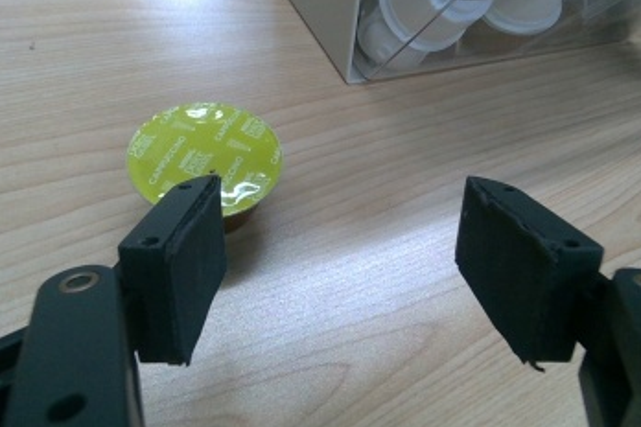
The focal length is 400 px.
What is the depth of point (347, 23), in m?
0.214
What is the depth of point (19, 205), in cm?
15.8
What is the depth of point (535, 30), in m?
0.235
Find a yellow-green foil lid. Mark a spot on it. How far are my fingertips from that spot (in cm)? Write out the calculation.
Where the fingertips would meet: at (334, 192), depth ~ 10.8 cm
Yellow-green foil lid: at (203, 138), depth ~ 14.5 cm
Forward = object depth - fingertip depth = 14.5 - 10.8 = 3.7 cm
Right of the fingertips ~ -4.6 cm
Down from the fingertips ~ -2.1 cm
Distance = sqrt(forward**2 + right**2 + down**2) = sqrt(3.7**2 + (-4.6)**2 + (-2.1)**2) = 6.3 cm
